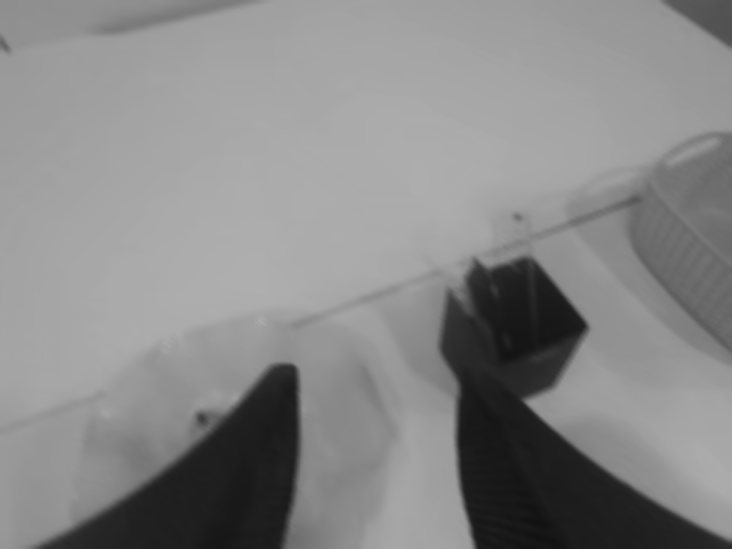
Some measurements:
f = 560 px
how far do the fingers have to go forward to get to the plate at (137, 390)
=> I'd say 271 millimeters.
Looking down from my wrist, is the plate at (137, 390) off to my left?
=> Yes.
